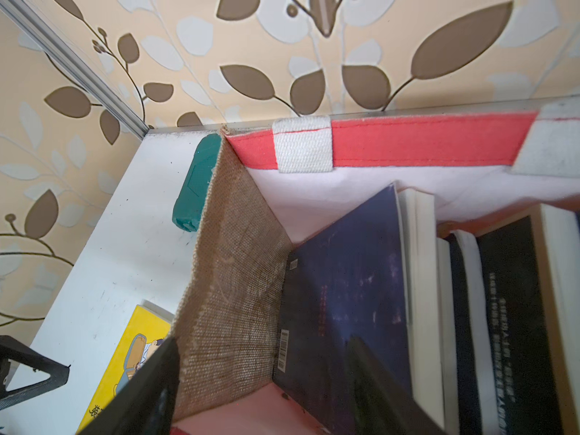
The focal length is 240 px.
The horizontal offset in the image from the tool tip to the yellow book @ (147, 328) is 19.3 cm to the left.
Only counting the approach direction, the yellow book @ (147, 328) is forward of the fingertip plane by 23.3 cm.
The lateral move that lines the hand up with the dark book @ (343, 292) is 6.9 cm to the right.
The along-axis distance from the fingertips to the dark book @ (343, 292) works out to 8.7 cm.
